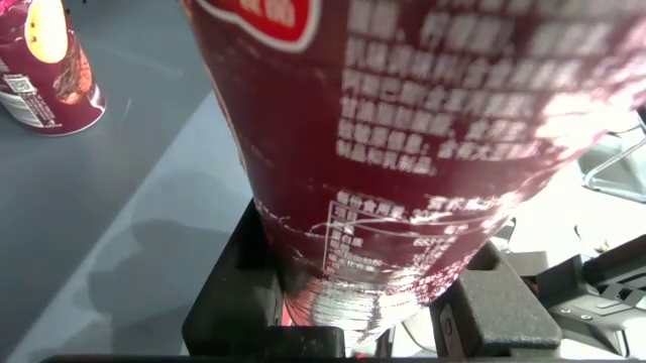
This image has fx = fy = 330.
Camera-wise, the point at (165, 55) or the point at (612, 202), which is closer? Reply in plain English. The point at (165, 55) is the nearer one.
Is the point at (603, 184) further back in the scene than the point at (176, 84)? yes
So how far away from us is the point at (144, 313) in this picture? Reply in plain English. It's 0.206 m away.
